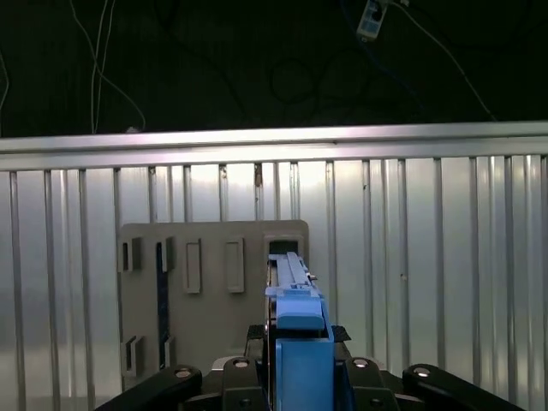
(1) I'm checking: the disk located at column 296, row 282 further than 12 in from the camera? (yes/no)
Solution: No.
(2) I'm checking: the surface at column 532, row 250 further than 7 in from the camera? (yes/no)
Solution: Yes.
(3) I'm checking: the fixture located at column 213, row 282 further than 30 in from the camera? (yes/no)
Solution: No.
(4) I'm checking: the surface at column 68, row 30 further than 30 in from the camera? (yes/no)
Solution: Yes.
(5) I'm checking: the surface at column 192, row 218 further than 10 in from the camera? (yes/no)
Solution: Yes.
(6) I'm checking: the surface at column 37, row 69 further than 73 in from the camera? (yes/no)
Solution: No.
